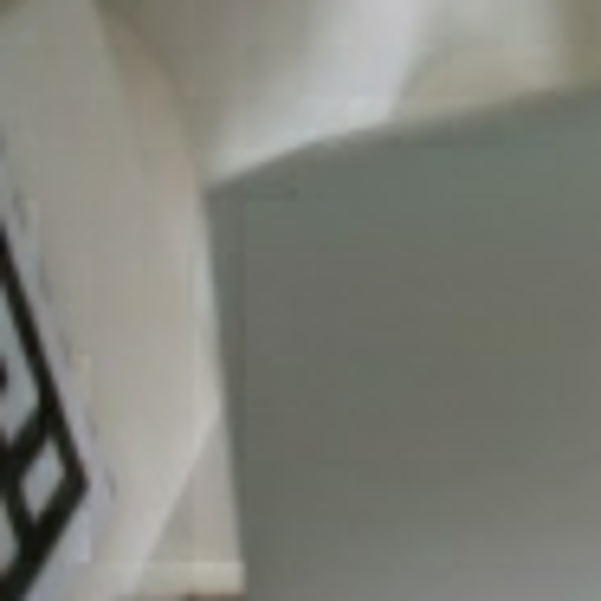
In this image, the depth of the point at column 35, row 455 is roughly 9.9 cm.
The depth at the point at column 16, row 571 is 9.5 cm.
The point at column 126, row 442 is at a depth of 11.0 cm.
